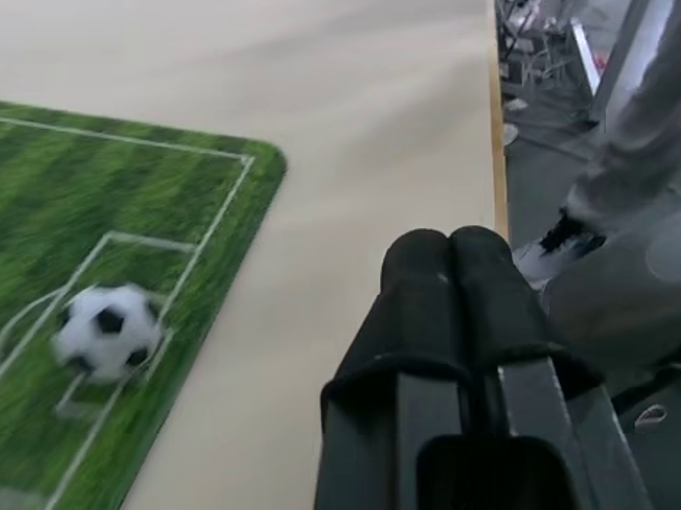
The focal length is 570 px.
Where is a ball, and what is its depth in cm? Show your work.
Location: (109, 334)
Endpoints: (103, 288), (111, 382)
Span in the image = √((111 − 103)² + (382 − 288)²) = 94 px
True span ≈ 2.2 cm
Depth = focal length × true span / span in the image = 570 × 2.2 / 94 = 13.3 cm
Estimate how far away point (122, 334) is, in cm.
13.3
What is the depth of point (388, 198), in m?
0.195
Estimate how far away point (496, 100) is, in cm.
25.0
